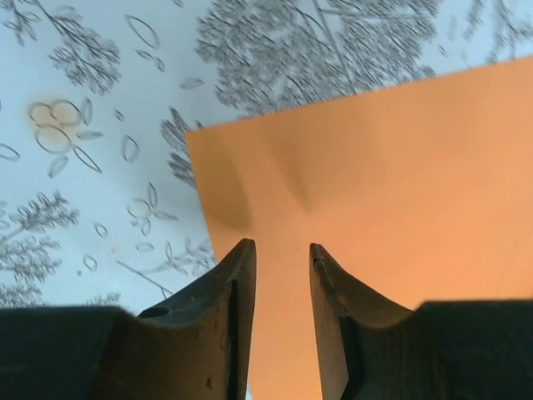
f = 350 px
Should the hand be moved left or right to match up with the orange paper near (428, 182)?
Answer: right
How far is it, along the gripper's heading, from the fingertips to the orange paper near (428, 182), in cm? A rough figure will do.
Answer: 5
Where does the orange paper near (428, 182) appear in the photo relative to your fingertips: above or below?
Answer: above
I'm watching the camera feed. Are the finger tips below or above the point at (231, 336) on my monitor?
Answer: above
